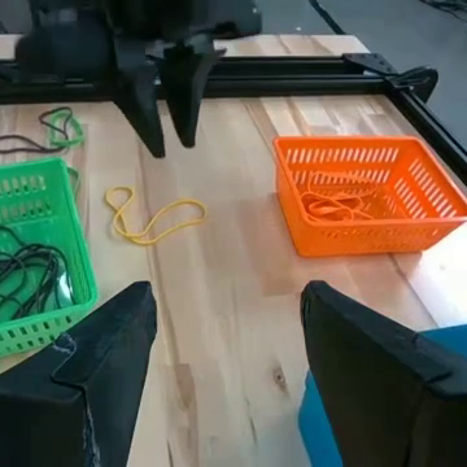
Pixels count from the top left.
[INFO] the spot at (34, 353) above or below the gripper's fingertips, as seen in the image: below
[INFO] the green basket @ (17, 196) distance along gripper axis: 249 millimetres
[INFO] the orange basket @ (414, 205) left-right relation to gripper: right
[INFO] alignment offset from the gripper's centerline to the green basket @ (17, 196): left: 162 millimetres and down: 44 millimetres
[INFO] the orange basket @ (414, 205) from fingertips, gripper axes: right: 202 millimetres, down: 66 millimetres and forward: 295 millimetres
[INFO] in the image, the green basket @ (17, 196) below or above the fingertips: above
